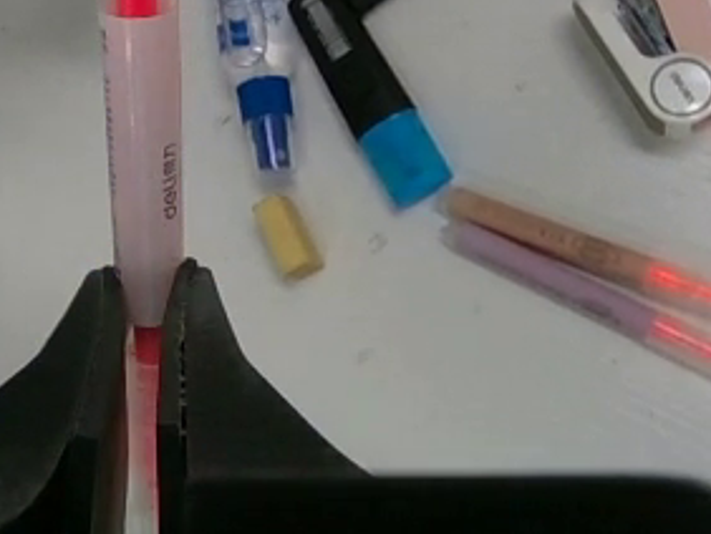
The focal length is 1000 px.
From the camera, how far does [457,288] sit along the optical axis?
1.313 ft

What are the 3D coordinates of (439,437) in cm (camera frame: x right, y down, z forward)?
(3.0, 6.4, 39.6)

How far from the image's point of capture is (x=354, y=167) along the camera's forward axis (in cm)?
41.6

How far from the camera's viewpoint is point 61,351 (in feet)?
0.347

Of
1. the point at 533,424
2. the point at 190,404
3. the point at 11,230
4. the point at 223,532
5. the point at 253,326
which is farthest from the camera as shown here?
the point at 11,230

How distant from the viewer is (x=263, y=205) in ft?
1.327

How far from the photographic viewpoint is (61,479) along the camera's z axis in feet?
0.238

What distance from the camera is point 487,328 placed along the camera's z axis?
0.395m

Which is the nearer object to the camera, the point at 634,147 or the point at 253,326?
the point at 634,147

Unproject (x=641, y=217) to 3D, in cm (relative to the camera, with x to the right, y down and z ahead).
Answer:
(10.3, -1.9, 38.4)

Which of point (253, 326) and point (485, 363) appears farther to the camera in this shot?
point (253, 326)

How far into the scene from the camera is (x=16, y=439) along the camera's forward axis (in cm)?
8.2

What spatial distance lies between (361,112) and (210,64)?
83mm

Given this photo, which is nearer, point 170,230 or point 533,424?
point 170,230

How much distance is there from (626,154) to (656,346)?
0.071 m

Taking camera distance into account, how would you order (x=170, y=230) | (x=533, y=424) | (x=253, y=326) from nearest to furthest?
(x=170, y=230) → (x=533, y=424) → (x=253, y=326)

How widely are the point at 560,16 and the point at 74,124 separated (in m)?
0.223

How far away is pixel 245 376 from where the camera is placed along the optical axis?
0.333 feet

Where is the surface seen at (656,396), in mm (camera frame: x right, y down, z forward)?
(103, 44, 376)

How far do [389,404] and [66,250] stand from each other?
0.542 ft

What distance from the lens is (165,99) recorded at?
0.119m

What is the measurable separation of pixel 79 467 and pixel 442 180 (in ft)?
1.073

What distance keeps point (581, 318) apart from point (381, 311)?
7.4 cm
